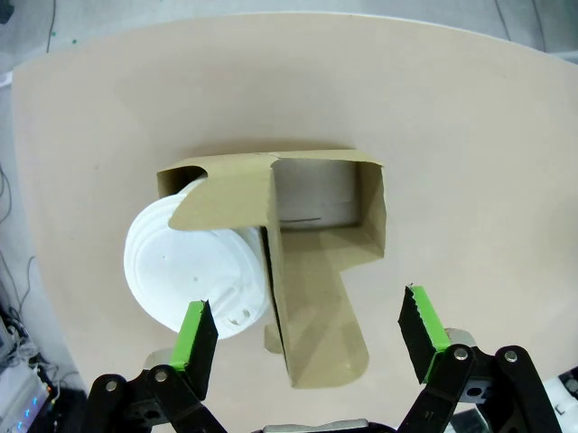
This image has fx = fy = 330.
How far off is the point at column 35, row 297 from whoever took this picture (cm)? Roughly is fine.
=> 133 cm
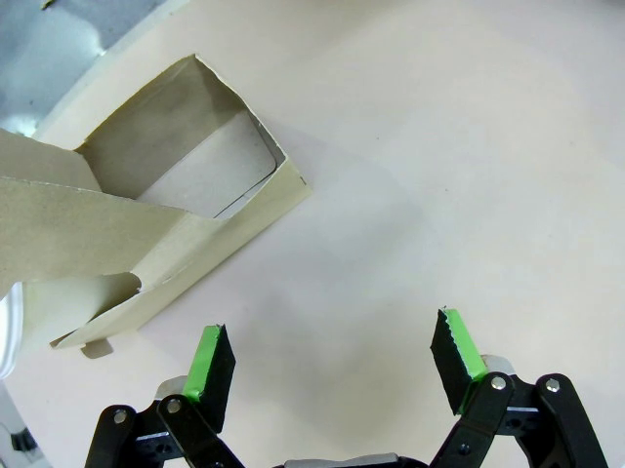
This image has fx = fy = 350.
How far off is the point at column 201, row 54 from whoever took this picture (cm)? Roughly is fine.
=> 26 cm
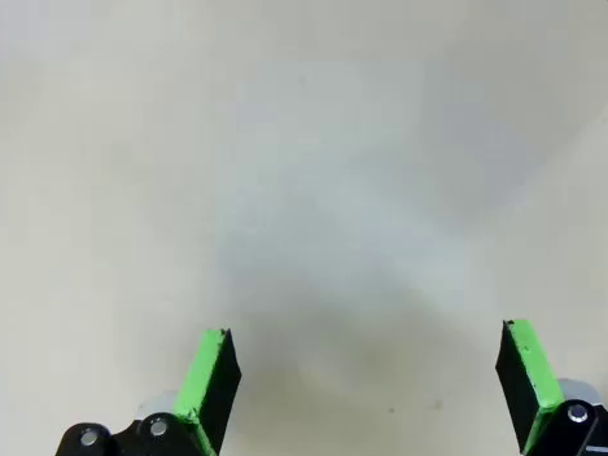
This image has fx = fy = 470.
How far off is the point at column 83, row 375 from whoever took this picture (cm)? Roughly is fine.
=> 24 cm
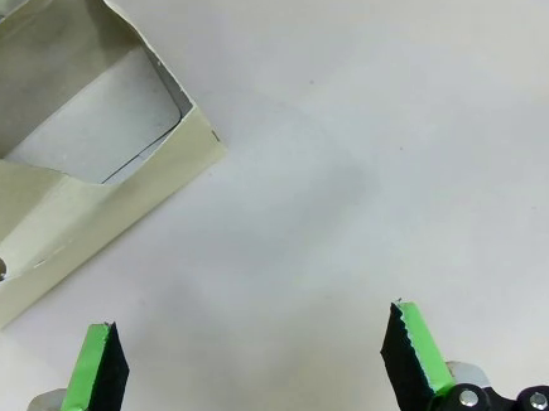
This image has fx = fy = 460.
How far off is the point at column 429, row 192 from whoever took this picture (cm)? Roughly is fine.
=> 24 cm
